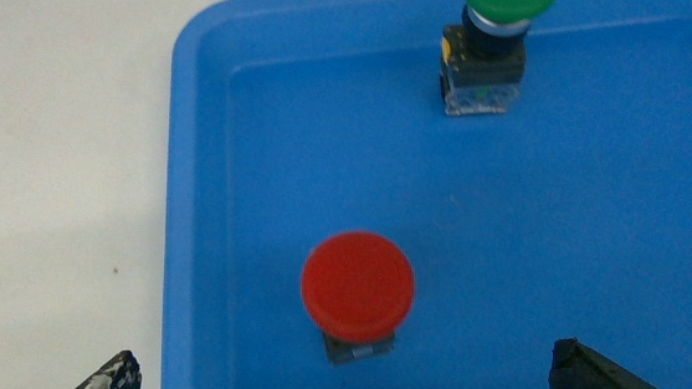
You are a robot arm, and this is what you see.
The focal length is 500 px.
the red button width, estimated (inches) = 1.5
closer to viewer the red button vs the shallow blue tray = red button
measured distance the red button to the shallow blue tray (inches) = 4.2
